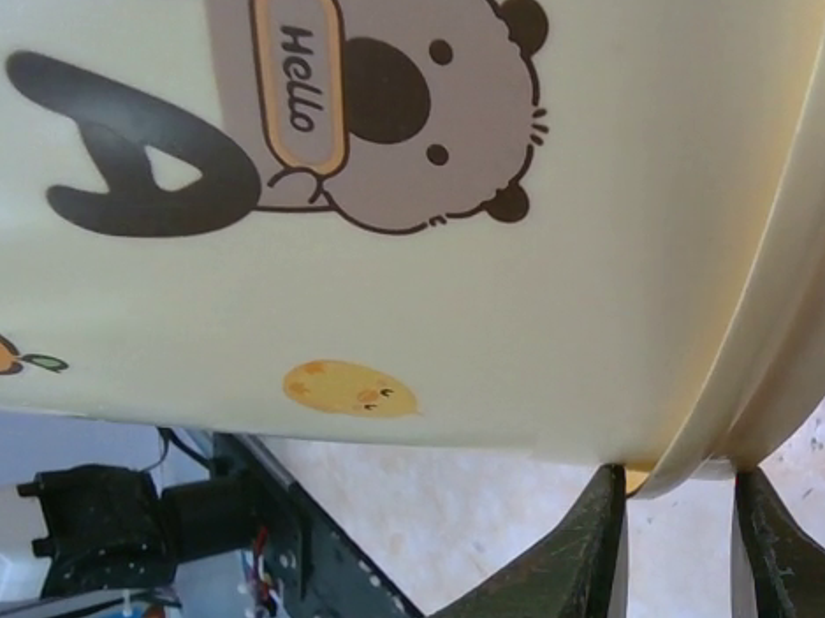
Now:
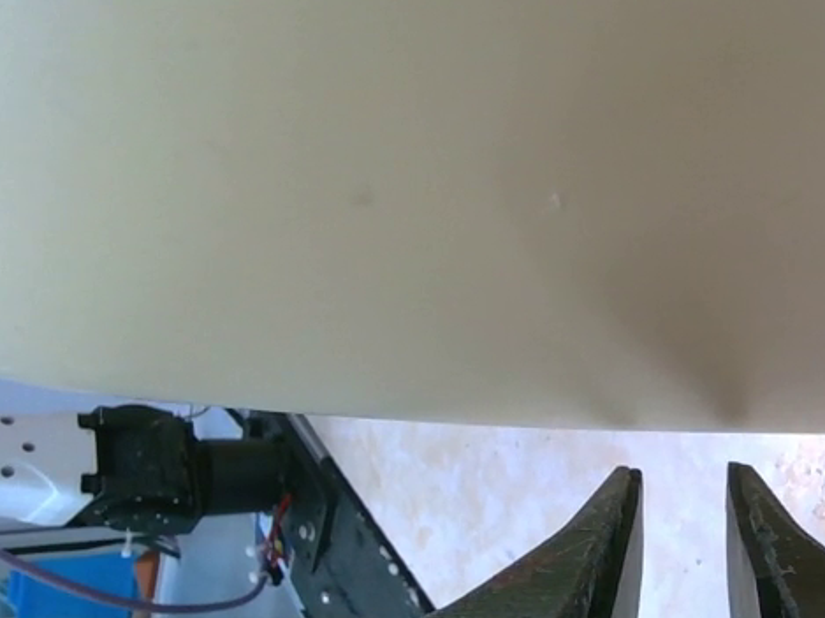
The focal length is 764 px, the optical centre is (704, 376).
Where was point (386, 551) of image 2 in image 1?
[365, 565]
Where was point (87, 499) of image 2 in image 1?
[46, 563]
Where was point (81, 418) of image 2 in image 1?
[21, 488]
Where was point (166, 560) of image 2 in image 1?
[170, 612]
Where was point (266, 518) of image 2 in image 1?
[248, 554]
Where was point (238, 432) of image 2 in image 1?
[203, 474]
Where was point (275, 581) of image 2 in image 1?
[271, 613]
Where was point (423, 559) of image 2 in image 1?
[400, 565]
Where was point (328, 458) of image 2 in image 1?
[294, 483]
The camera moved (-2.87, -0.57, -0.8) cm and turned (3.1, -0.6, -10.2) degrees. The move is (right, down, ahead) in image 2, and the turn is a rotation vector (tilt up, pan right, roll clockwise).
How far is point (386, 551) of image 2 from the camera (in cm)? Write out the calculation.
Same point in image 1: (365, 565)
Lens distortion: small
Without the rotation = (365, 565) rotated by (-3.1, 0.6, 10.2) degrees = (338, 545)
Shift in x = 338 − 386 = -48 px
Pixels from centre = 338 − 704 = -366 px
Depth = (focal length × move right − pixels from centre × move ahead) / shift = (764 × (-2.87) − (-366) × (-0.8)) / (-48) = (-2192.68 − 292.8) / (-48) = -2485.48 / (-48) = 51.8 cm
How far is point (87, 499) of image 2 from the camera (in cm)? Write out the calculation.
Same point in image 1: (46, 563)
Lens distortion: too large to triangulate
Depth by eye ≈ 50.3 cm
